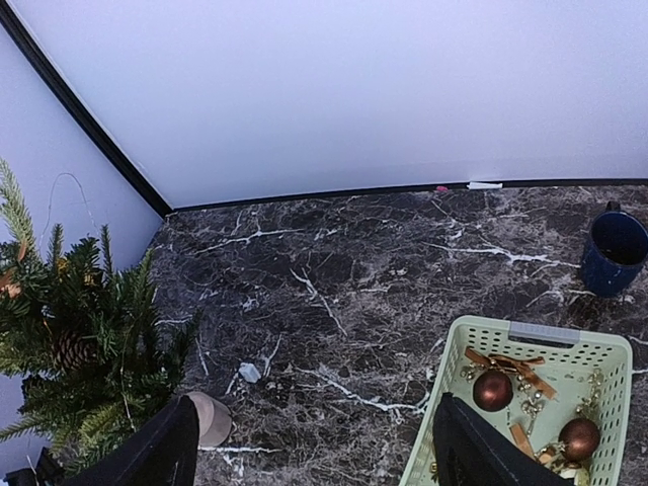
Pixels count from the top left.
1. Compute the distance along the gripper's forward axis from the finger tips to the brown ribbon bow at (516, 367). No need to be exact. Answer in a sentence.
Counting only the direction the gripper points, the brown ribbon bow at (516, 367) is ahead of the jaw tips by 19cm.
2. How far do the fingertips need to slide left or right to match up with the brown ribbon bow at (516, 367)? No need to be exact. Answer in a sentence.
The lateral move that lines the hand up with the brown ribbon bow at (516, 367) is 24cm right.
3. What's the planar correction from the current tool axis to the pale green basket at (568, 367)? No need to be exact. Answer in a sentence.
Aligning the claw with the pale green basket at (568, 367) in the gripper's own frame takes 30cm right and 18cm down.
